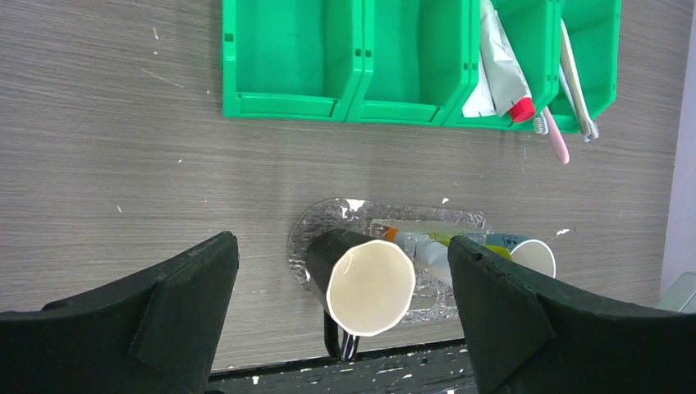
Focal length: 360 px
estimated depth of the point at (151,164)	335 mm
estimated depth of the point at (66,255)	315 mm
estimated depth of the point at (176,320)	97 mm
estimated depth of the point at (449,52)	379 mm
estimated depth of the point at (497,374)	102 mm
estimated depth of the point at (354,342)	311 mm
